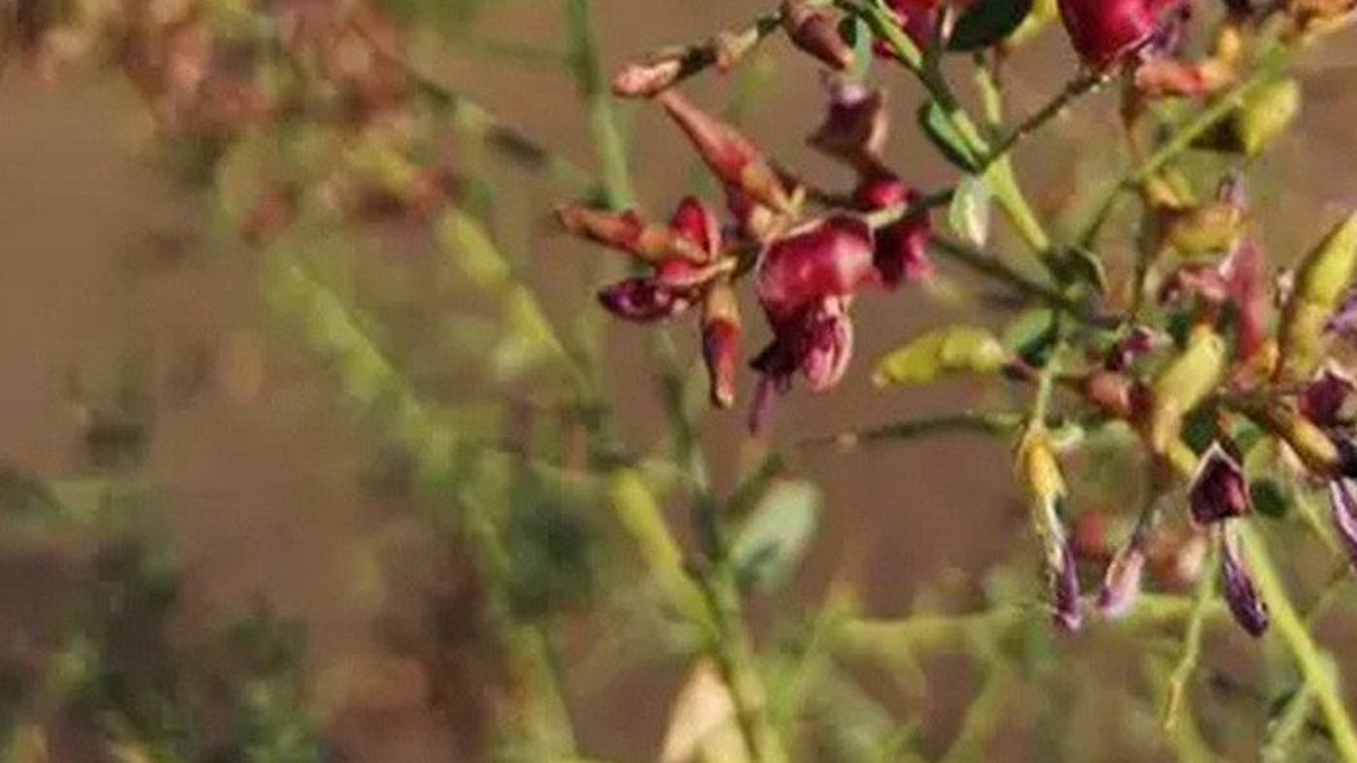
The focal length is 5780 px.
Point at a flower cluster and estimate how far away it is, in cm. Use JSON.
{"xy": [1249, 400], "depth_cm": 36.7}
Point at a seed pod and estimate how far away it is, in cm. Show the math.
Position in the image: (1317, 294)
Endpoints: (1280, 375), (1356, 210)
Size in pixels = sqrt((1356 - 1280)**2 + (375 - 210)**2) = 182 px
Real size ~ 1.2 cm
Depth = focal length * real size / size in pixels = 5780 * 1.2 / 182 = 38.1 cm
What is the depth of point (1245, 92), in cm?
38.3
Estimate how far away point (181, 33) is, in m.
0.576
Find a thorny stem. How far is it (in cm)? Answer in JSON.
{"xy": [752, 699], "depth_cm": 51.3}
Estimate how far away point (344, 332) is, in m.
0.633
